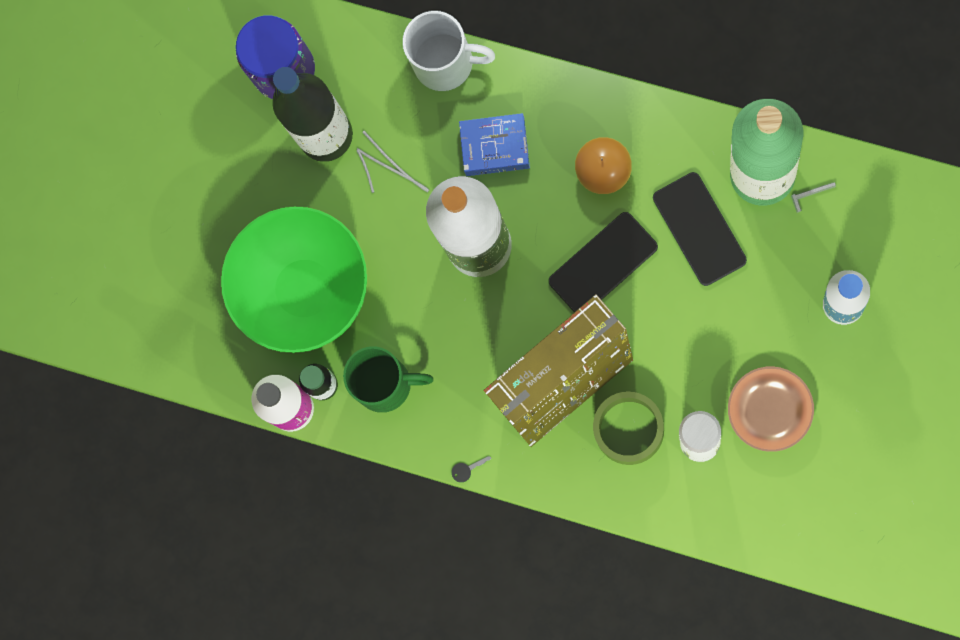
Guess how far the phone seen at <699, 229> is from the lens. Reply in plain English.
About 3.00 m from the camera.

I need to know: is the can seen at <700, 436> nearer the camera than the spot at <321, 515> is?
yep

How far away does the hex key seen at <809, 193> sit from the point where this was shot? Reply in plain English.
Maybe 3.00 m.

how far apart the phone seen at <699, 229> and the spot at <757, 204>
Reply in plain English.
Approximately 0.08 m.

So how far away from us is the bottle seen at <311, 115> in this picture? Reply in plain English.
2.88 m from the camera.

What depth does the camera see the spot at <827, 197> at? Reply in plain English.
Its depth is about 3.00 m.

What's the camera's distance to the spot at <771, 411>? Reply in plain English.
Roughly 2.96 m from the viewpoint.

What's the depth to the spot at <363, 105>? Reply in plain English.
Looks like 3.08 m.

